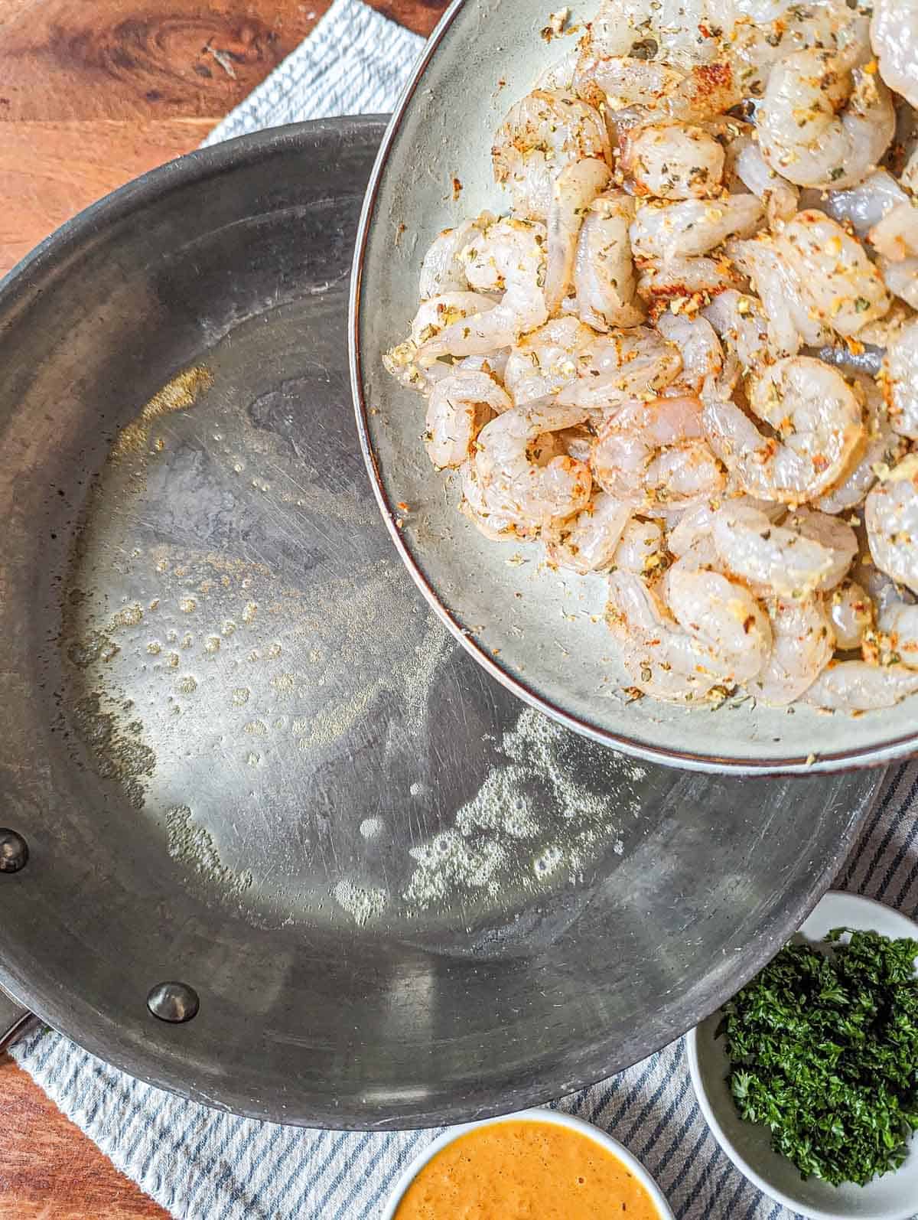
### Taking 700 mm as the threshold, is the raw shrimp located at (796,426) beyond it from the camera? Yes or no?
No

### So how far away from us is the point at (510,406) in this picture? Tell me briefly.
Approximately 513 mm.

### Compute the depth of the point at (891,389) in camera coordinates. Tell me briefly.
About 448 mm.

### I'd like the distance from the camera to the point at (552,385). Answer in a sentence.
The camera is 498 mm from the point at (552,385).

